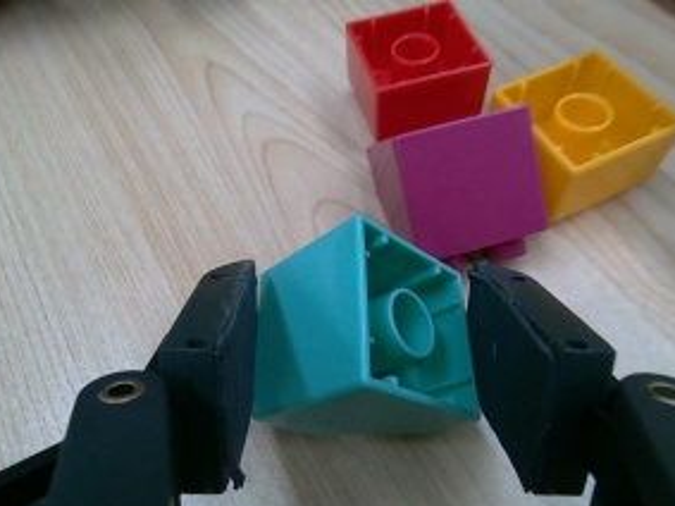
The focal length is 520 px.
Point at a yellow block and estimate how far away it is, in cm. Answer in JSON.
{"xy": [607, 130], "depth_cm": 12.1}
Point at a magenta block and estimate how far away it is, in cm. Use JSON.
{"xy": [454, 170], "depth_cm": 11.3}
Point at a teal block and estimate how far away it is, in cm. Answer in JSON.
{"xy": [361, 359], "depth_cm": 7.3}
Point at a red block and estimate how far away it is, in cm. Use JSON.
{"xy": [418, 60], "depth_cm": 14.8}
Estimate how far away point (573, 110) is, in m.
0.127
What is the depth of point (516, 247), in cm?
12.4
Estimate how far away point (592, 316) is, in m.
0.120
